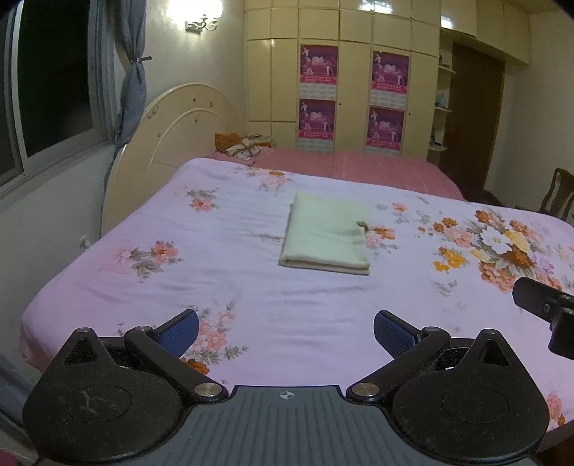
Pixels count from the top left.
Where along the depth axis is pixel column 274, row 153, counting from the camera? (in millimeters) 2298 mm
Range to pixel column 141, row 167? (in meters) 1.208 m
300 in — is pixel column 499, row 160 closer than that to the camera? yes
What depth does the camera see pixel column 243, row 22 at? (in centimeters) 200.5 cm
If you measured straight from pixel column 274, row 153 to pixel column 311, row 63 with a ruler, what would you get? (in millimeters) 1108 mm
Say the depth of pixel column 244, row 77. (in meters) 2.389 m
